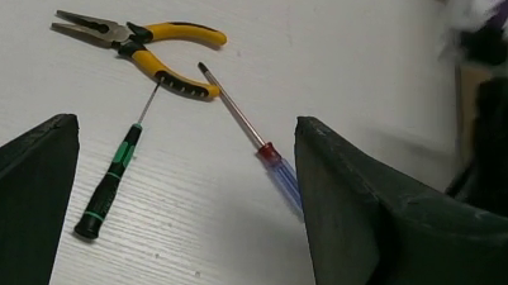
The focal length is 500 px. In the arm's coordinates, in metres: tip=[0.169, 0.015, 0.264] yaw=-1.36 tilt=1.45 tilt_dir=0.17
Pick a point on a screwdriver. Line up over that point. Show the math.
Screwdriver: pixel (100, 204)
Going straight down, the gripper lands at: (81, 272)
Gap right in the picture ≈ 0.007 m
Gap up in the picture ≈ 0.047 m
Picture right, in the arm's axes = (cos(yaw), sin(yaw)) = (cos(-1.36), sin(-1.36)) = (0.209, -0.978)
Picture up, in the arm's axes = (-sin(yaw), cos(yaw)) = (0.978, 0.209)
Move = gap right × picture right + gap up × picture up = 0.007 × (0.209, -0.978) + 0.047 × (0.978, 0.209) = (0.047, 0.003) m
Target = tip + move = (0.169, 0.015) + (0.047, 0.003) = (0.216, 0.018) m
Length of the move = √(0.047² + 0.003²) = 0.047 m
Already lined up (within 0.02 m)? 0.047 ≥ 0.02, so no
